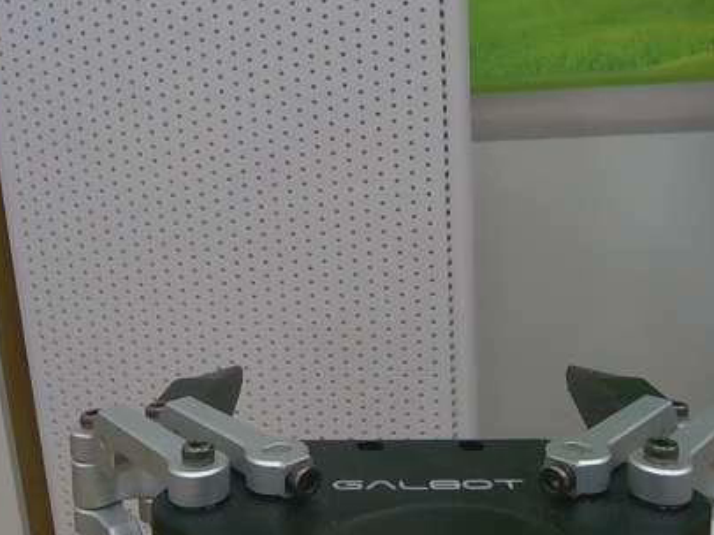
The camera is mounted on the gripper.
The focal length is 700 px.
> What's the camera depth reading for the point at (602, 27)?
approx. 114.6 cm
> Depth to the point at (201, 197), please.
approx. 77.8 cm
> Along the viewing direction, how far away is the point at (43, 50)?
approx. 76.1 cm
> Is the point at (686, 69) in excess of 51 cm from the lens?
yes
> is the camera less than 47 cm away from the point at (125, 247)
no
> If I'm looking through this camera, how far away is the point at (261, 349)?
approx. 81.5 cm
